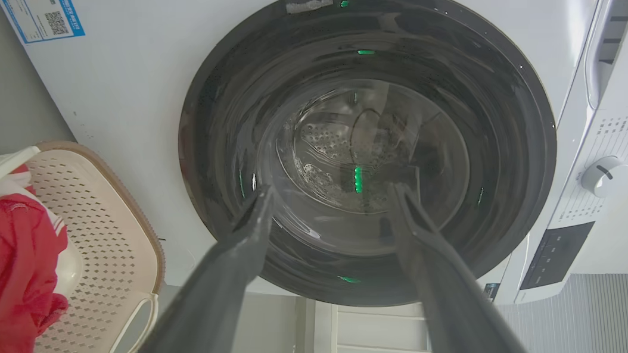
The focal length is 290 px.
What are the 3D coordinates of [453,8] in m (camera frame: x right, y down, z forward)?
(0.140, -0.171, 0.280)

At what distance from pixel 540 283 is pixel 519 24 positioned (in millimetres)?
489

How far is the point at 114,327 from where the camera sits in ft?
1.53

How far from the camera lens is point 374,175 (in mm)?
480

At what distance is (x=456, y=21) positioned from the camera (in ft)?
0.93

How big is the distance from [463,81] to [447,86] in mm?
19

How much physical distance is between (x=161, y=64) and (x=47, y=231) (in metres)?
0.27

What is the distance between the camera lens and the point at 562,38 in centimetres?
29.5

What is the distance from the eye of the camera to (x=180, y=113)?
1.425ft

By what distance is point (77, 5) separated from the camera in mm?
380

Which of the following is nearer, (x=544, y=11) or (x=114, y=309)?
(x=544, y=11)

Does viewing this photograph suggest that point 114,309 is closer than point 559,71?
No

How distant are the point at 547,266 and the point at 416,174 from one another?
0.32 m

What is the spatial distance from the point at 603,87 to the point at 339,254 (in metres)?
0.44

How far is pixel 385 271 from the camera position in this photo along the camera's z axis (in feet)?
1.64

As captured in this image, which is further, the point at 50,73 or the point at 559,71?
the point at 50,73

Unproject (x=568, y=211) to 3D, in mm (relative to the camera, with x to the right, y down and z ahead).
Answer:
(405, 57, 427)

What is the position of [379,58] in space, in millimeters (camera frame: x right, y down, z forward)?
(76, -136, 329)

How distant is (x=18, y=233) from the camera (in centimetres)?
36.1

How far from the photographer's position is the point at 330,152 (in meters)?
0.47

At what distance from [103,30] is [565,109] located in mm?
606
